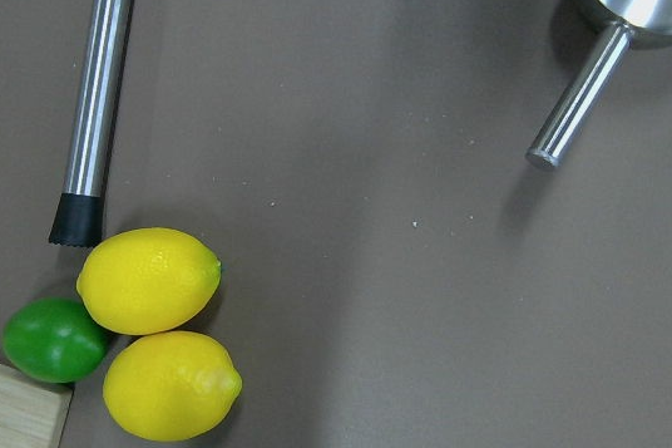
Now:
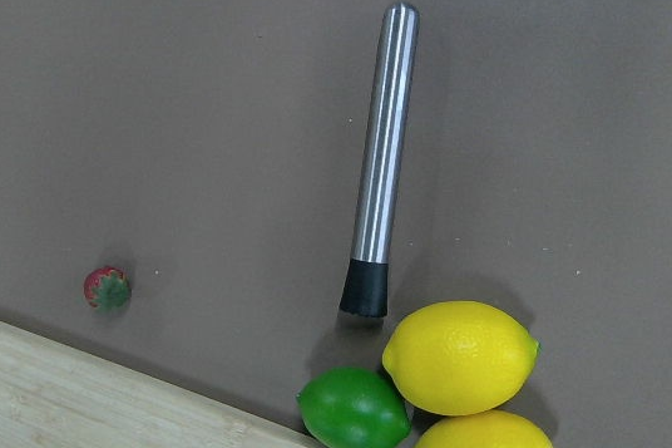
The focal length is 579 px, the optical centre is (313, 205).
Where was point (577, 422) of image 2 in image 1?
[274, 345]
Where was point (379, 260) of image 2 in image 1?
[87, 192]
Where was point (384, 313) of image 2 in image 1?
[91, 244]
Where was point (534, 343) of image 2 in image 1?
[216, 263]
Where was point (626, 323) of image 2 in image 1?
[316, 250]
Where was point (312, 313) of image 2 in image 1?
[35, 251]
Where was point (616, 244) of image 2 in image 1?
[308, 178]
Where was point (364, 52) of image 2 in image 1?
out of view
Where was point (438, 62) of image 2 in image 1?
[156, 9]
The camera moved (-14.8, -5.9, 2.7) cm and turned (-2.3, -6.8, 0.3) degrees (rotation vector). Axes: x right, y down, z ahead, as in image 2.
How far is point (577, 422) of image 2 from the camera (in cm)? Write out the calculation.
Same point in image 1: (274, 345)
Lens distortion: small
With the camera's turn undone = (274, 345) rotated by (2.3, 6.8, -0.3) degrees = (344, 321)
Shift in x = 344 - 577 = -233 px
Pixels from centre = 344 - 313 = 31 px
Depth = (focal length × move right - pixels from centre × move ahead) / shift = (579 × (-14.8) - 31 × 2.7) / (-233) = (-8569.2 - 83.7) / (-233) = -8652.9 / (-233) = 37.1 cm
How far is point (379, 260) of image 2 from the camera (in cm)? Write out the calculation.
Same point in image 1: (87, 192)
Lens distortion: small
With the camera's turn undone = (87, 192) rotated by (2.3, 6.8, -0.3) degrees = (163, 171)
Shift in x = 163 - 379 = -216 px
Pixels from centre = 163 - 313 = -150 px
Depth = (focal length × move right - pixels from centre × move ahead) / shift = (579 × (-14.8) - (-150) × 2.7) / (-216) = (-8569.2 - (-405)) / (-216) = -8164.2 / (-216) = 37.8 cm
